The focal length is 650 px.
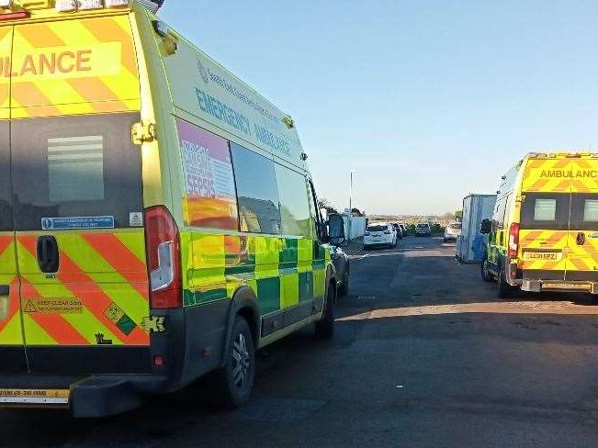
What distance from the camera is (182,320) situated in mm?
4259

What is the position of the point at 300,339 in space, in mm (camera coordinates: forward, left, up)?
(9153, -25, -1635)

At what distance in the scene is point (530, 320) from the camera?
10.6 metres

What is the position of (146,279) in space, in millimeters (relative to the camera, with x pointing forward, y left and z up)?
(4216, 994, -362)

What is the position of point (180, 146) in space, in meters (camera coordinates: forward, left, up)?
(4.52, 0.83, 0.54)

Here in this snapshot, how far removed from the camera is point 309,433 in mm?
4824

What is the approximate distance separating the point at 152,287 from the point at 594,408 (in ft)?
12.7

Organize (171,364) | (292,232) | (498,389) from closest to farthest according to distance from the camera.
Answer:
(171,364), (498,389), (292,232)

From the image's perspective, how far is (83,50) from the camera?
438 centimetres

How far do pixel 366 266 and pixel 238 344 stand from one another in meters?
19.3

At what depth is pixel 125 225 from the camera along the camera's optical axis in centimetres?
422

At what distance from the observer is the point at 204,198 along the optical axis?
487cm

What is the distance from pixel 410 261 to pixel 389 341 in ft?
61.8

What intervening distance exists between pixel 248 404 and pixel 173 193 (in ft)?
7.52

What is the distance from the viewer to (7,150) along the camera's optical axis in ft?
14.5

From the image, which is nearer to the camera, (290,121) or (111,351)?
(111,351)

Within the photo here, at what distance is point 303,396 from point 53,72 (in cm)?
349

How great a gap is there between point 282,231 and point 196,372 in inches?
105

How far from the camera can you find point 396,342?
8604 mm

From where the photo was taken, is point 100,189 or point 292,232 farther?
point 292,232

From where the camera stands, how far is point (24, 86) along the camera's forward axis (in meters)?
4.41

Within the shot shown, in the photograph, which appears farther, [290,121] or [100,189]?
[290,121]

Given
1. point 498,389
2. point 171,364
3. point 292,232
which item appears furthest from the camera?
point 292,232
